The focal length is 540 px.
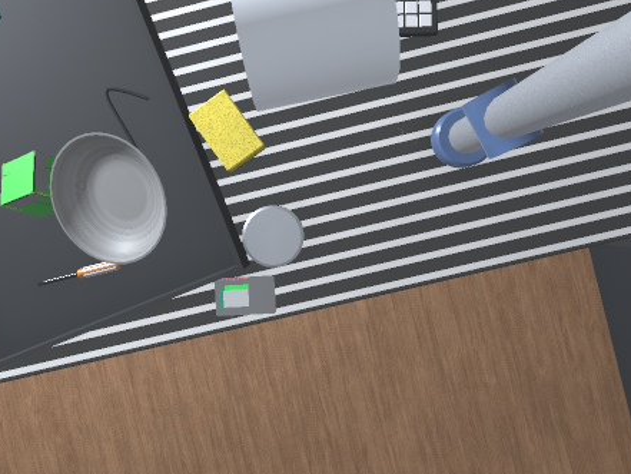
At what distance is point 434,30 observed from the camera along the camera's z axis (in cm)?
74.3

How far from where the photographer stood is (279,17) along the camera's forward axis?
0.732 feet

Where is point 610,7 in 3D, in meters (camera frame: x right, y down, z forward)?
(0.409, -0.320, 0.760)

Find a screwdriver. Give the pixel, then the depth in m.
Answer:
[85,272], 0.748 m

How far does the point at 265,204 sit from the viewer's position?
30.12 inches

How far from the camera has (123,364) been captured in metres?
1.524

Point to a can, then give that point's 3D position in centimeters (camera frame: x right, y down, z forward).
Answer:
(272, 237), at (-6.0, -0.1, 73.2)

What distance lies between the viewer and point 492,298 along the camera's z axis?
153.1cm

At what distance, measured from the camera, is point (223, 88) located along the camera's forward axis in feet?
2.481

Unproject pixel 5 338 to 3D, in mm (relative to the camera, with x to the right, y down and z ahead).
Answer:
(-453, 147, 765)

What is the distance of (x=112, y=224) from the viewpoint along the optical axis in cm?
71.3

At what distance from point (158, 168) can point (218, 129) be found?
11.0cm

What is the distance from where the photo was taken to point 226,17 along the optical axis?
2.466ft

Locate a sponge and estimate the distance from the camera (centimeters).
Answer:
(226, 131), 72.4 centimeters
